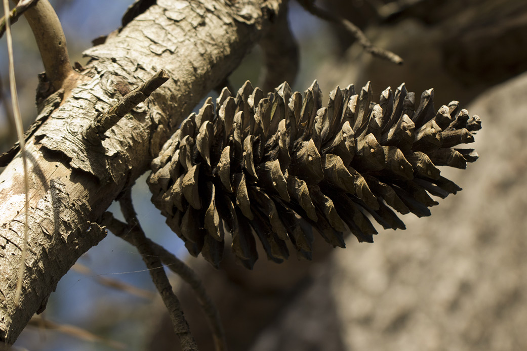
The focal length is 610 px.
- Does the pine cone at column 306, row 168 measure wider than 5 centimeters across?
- Yes
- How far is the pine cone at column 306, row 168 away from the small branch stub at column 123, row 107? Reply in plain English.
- About 7.5 centimeters.
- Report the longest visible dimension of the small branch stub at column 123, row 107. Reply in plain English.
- I'd guess 3.9 centimeters.
